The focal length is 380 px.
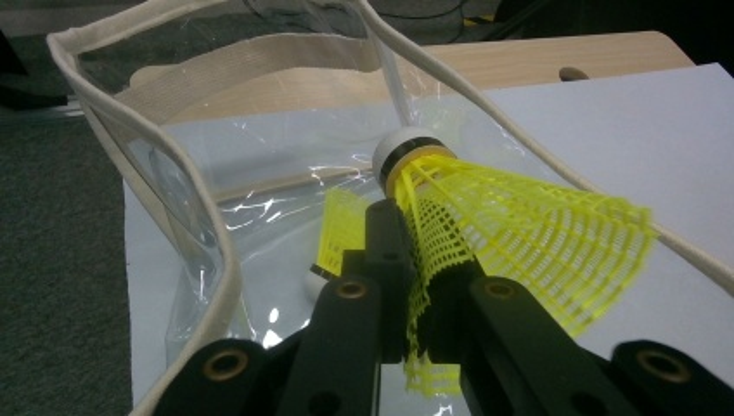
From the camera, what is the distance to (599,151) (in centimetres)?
43.2

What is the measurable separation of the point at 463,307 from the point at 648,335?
0.358 meters

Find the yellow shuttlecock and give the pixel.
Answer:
(509, 227)

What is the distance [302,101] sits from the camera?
1.267 feet

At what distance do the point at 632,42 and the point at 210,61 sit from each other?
25.92 inches

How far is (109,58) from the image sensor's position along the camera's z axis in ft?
0.666

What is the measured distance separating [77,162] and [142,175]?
111.3 cm

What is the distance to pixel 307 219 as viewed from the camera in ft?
1.060

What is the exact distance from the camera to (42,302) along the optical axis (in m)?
0.869

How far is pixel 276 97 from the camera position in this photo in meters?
0.383

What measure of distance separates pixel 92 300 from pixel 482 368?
1079 mm

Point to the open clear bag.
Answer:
(158, 146)

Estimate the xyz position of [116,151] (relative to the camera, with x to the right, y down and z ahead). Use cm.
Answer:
(-12.2, -2.8, 18.2)

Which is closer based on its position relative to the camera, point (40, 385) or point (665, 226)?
point (665, 226)

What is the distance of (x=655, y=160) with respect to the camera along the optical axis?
0.442 metres

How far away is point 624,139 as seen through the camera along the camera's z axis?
17.69 inches

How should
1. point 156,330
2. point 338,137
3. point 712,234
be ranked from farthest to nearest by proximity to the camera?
point 712,234, point 338,137, point 156,330

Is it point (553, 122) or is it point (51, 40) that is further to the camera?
point (553, 122)

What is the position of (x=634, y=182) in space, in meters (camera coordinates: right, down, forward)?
(0.300, -0.029, 0.419)
